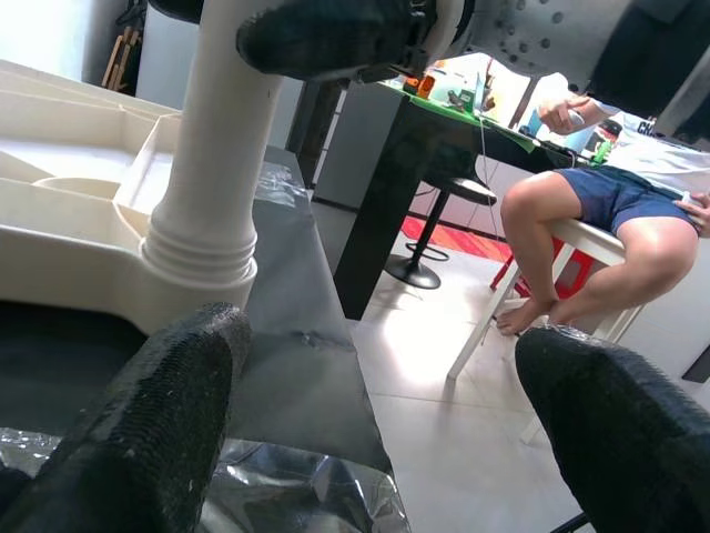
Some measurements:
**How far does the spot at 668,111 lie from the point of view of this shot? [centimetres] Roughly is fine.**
20 cm

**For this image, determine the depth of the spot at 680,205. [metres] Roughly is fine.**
1.09 m

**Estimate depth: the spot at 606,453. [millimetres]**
73 mm

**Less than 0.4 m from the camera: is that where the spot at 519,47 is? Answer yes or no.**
yes

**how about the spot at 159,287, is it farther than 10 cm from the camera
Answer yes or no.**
yes

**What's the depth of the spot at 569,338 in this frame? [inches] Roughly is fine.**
3 in

